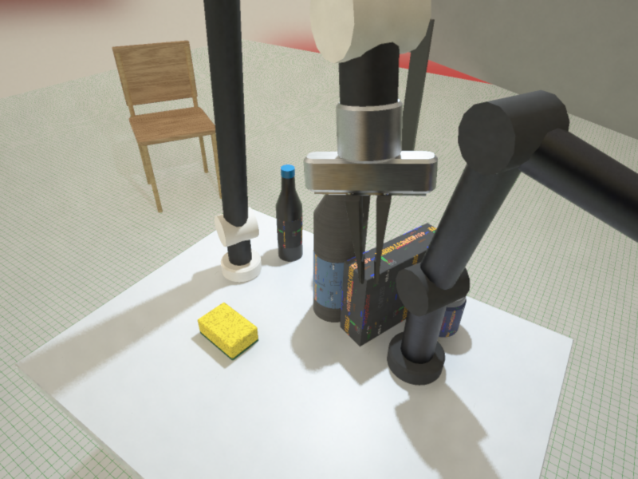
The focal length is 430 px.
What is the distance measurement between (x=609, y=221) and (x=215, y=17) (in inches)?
22.26

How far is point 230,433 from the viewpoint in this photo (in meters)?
0.677

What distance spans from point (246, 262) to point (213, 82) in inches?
15.85

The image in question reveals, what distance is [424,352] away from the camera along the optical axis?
2.383ft

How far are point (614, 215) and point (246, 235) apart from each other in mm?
644

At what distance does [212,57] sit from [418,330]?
534 mm

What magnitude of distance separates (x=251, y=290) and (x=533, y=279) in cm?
172.5

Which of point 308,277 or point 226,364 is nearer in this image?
point 226,364

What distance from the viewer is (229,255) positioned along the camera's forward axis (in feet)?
3.096

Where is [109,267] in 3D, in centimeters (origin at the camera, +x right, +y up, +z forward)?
(-105.9, -14.3, 217.4)

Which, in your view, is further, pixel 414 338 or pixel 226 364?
pixel 226 364

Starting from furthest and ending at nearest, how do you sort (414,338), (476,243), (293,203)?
(293,203)
(414,338)
(476,243)

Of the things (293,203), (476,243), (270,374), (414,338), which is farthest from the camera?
(293,203)

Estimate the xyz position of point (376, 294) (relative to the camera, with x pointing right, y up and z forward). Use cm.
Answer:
(10.0, -9.6, 75.5)

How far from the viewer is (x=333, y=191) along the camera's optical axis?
0.417 meters

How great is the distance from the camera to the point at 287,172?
894 millimetres

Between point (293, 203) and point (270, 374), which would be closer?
point (270, 374)

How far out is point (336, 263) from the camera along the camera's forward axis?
0.773 meters

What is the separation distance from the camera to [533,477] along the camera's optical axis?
630 mm

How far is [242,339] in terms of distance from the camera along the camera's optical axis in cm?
78.2

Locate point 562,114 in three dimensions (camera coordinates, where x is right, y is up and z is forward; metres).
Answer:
(0.254, 0.130, 0.448)

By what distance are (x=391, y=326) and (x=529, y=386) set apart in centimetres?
25.9

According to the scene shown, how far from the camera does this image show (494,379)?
763 millimetres
